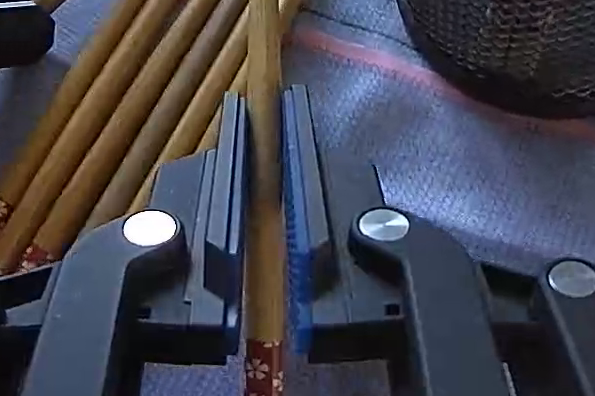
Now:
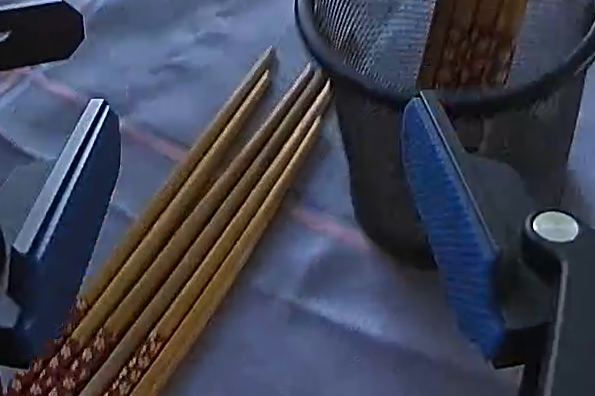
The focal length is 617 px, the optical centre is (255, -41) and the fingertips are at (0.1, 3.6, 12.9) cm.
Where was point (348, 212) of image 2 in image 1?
[398, 32]
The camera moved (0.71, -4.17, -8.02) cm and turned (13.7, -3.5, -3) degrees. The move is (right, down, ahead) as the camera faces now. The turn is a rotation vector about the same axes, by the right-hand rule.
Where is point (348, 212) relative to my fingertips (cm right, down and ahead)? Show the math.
Same point in image 1: (398, 32)
Lens distortion: large, but it mostly cancels out here
Corrected for the turn = (398, 32) rotated by (-13.7, 3.5, 3) degrees = (440, 201)
Shift in x = 440 - 348 = 92 px
Pixels from centre = 440 - 255 = 185 px
Depth = (focal length × move right - pixels from centre × move ahead) / shift = (617 × 0.71 - 185 × (-8.02)) / 92 = (438.07 - (-1483.7)) / 92 = 1921.77 / 92 = 20.9 cm
Right of the camera ≈ 3.4 cm
Down from the camera ≈ 9.2 cm
From the fingertips = (right, down, depth) - fingertips = (3.4, 9.2, 20.9) - (0.1, 3.6, 12.9) = (3.3, 5.6, 8.0) cm
Is that point where the fingertips would close? no
